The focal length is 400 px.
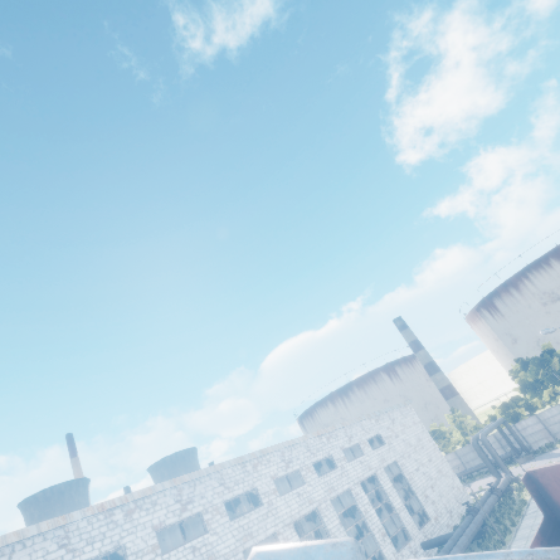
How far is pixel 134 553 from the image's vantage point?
16.1m

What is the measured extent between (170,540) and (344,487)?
61.1 feet

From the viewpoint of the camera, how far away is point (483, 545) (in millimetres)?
27753

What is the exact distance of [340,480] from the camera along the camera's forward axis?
29.3m

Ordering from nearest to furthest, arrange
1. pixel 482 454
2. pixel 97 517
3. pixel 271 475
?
1. pixel 97 517
2. pixel 271 475
3. pixel 482 454

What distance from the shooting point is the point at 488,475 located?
53511 millimetres

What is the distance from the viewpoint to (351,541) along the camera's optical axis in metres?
2.59

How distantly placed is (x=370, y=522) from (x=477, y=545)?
729cm

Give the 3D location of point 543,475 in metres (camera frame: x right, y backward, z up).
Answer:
(7.85, -12.94, -6.05)

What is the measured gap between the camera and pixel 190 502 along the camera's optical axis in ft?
64.1

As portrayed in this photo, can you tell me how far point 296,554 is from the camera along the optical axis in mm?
2627

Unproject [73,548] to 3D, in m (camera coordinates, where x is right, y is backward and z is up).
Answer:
(-8.32, -14.59, -10.83)

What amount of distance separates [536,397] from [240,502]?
4045cm

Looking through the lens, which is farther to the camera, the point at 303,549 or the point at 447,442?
the point at 447,442

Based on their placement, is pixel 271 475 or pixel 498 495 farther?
pixel 498 495

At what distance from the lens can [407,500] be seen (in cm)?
3650

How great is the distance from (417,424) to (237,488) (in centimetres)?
2843

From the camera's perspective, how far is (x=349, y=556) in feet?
8.22

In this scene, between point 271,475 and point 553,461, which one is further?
point 553,461

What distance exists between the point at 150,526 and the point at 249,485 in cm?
710

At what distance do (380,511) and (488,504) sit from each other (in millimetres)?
9177

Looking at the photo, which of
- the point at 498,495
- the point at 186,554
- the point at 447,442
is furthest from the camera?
the point at 447,442

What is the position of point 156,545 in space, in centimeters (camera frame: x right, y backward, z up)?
(-567, -1697, -1215)
